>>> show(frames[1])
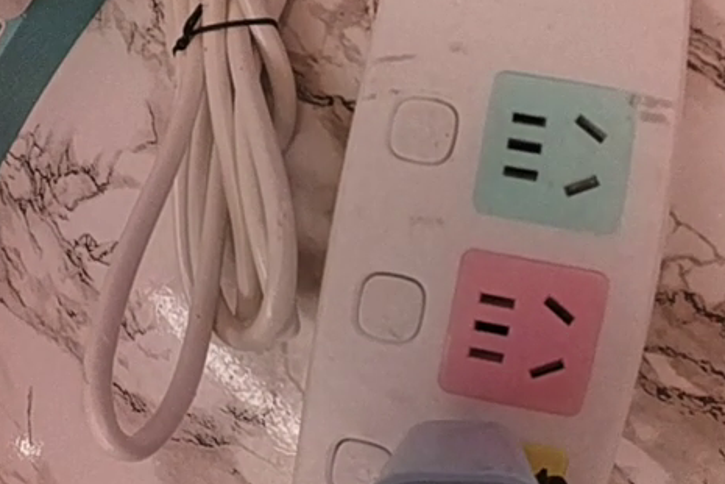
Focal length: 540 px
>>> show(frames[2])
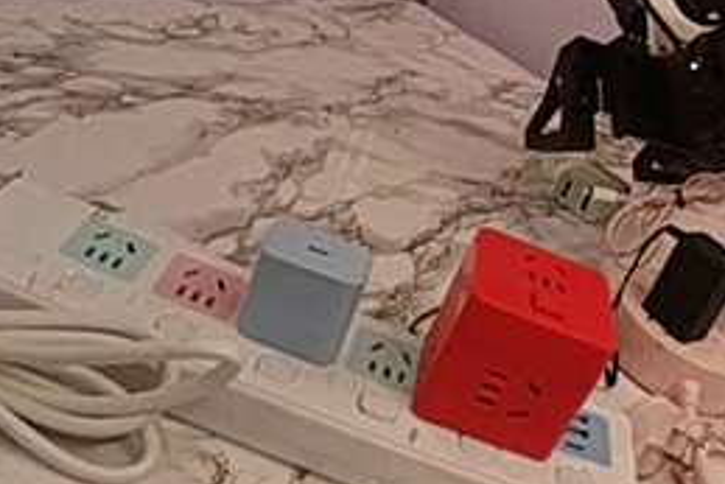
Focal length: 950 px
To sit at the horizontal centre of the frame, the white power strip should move right.
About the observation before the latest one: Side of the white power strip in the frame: right.
